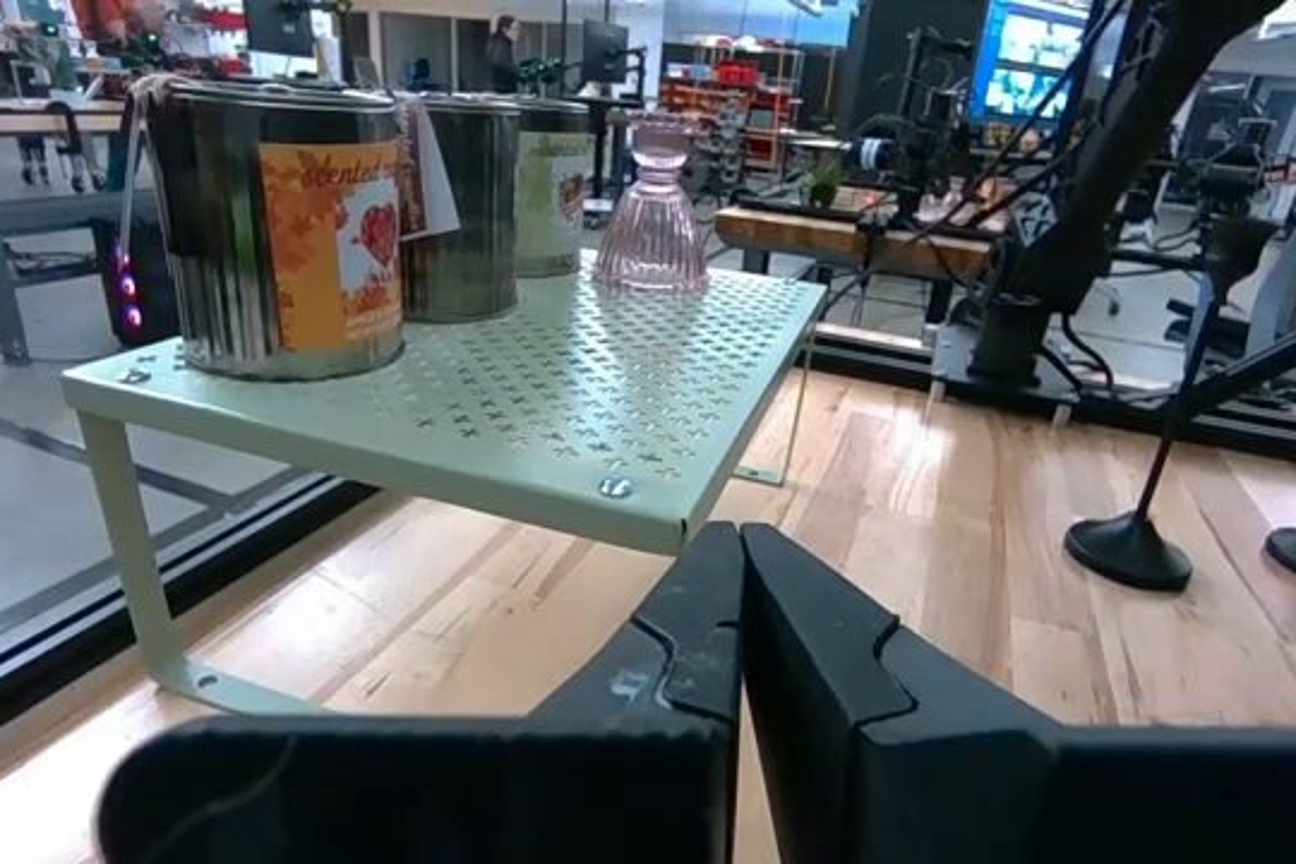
With respect to the black stemmed holder seen at (1119, 548), the orange label seen at (330, 183) is positioned to the left in the frame.
the depth move for the black stemmed holder seen at (1119, 548) to reach the orange label seen at (330, 183), relative to the camera, is closer
The orange label seen at (330, 183) is the target; the vertical direction the black stemmed holder seen at (1119, 548) needs to travel in the image is up.
